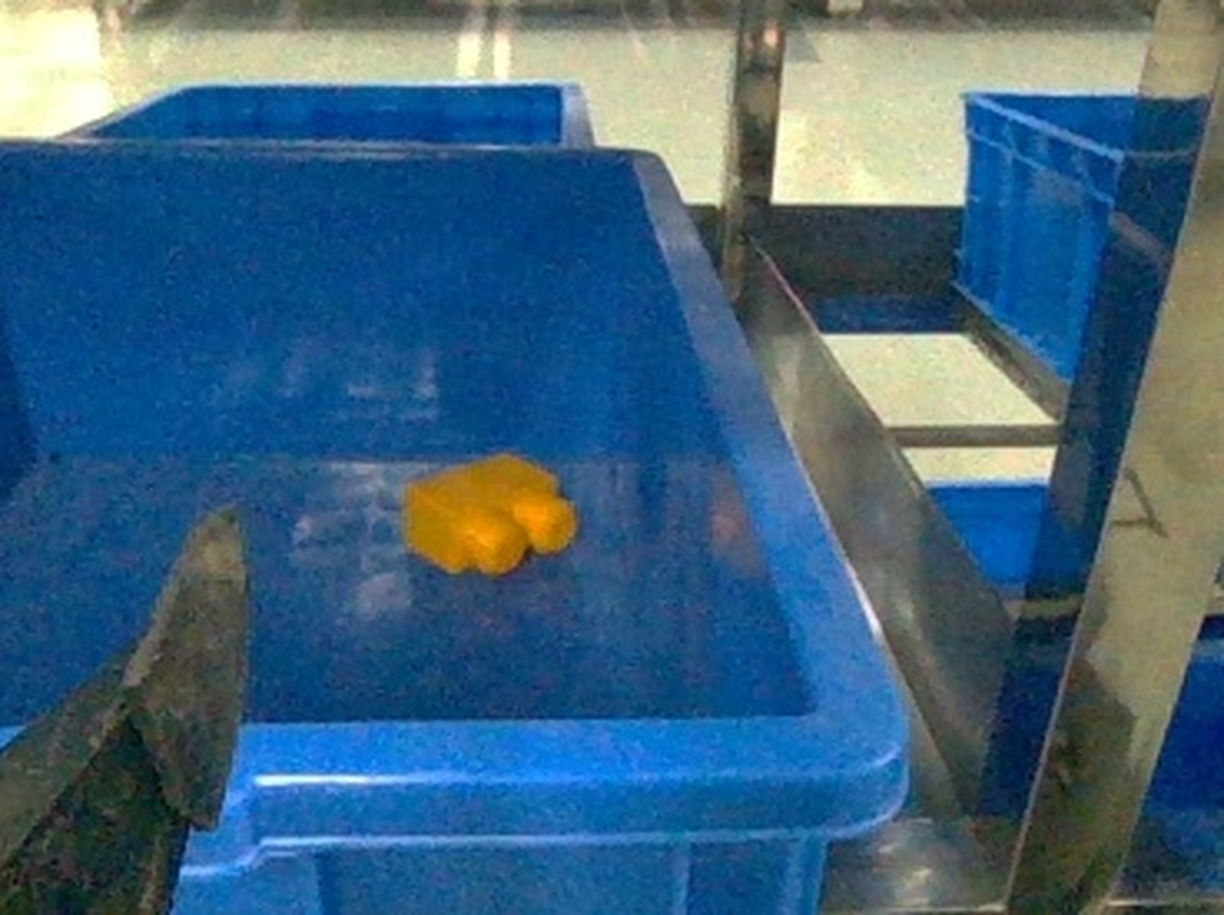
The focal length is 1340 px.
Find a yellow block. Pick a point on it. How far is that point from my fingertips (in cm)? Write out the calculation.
Where the fingertips would meet: at (777, 664), depth ≈ 10.0 cm
Yellow block: at (492, 515), depth ≈ 60.7 cm
Ahead = object depth − fingertip depth = 60.7 − 10.0 = 50.7 cm
Right of the fingertips ≈ -8.6 cm
Down from the fingertips ≈ 4.7 cm
Straight-line distance = √(ahead² + right² + down²) = √(50.7² + (-8.6)² + 4.7²) = 51.6 cm
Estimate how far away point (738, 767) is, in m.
0.235
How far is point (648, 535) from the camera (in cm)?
53.1
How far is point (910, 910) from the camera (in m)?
0.441
